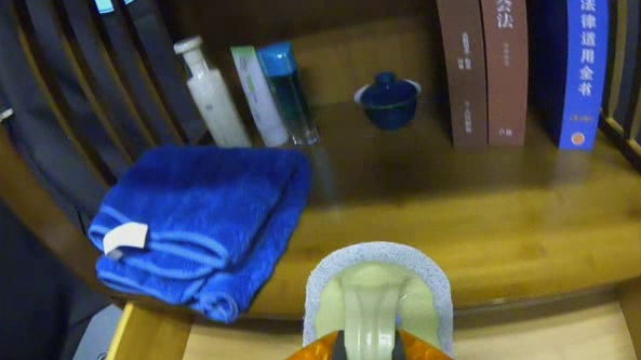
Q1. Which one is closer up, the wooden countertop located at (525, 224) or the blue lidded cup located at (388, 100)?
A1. Going with the wooden countertop.

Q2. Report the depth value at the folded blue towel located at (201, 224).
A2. It's about 25 cm away.

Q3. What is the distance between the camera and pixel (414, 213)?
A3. 28 cm, roughly.

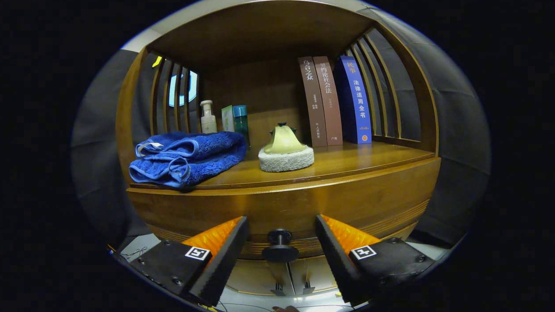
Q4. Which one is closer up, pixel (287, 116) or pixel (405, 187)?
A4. Going with pixel (405, 187).

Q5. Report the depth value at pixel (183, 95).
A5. It's about 34 cm away.

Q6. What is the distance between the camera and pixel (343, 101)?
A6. 33 cm, roughly.

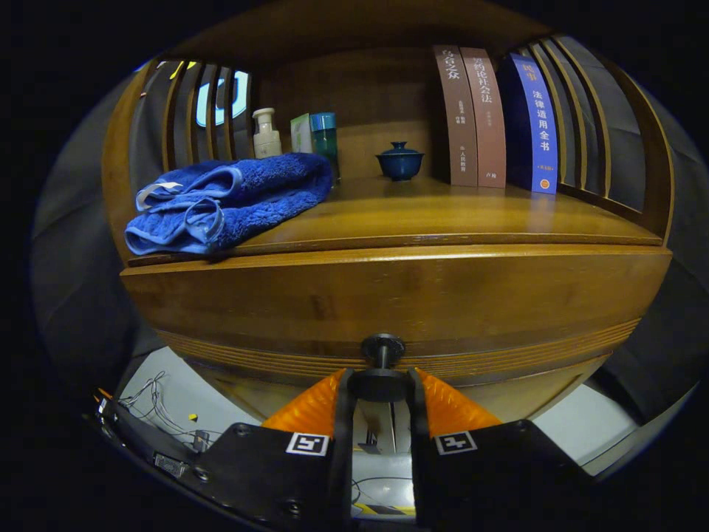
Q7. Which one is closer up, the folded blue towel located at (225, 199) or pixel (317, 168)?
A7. Going with the folded blue towel located at (225, 199).

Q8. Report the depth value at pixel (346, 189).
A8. It's about 30 cm away.

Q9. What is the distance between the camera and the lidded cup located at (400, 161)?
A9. 30 cm, roughly.

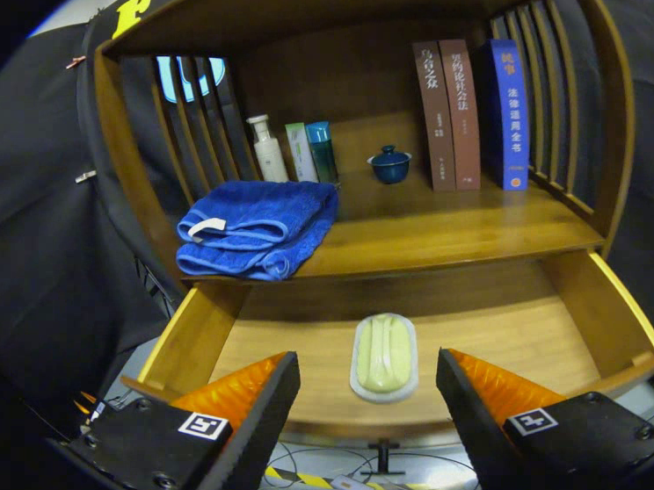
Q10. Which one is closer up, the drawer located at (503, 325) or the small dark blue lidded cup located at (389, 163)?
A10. Going with the drawer.

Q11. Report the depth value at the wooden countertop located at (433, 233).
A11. It's about 31 cm away.

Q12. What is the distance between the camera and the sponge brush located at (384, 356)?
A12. 29 cm, roughly.

